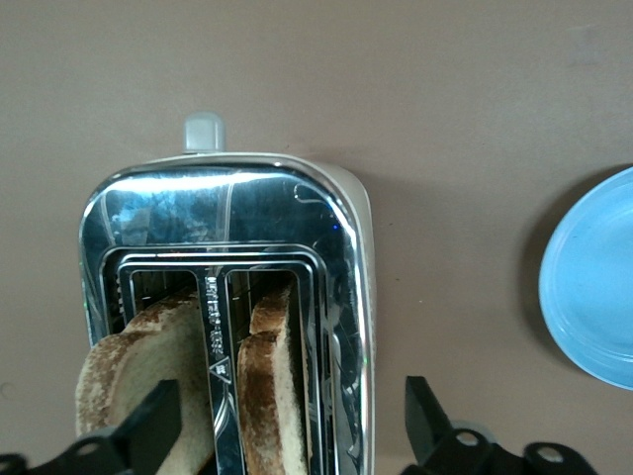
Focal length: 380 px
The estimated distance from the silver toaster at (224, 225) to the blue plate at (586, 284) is 31.8 cm.
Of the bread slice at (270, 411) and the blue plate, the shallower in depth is the bread slice.
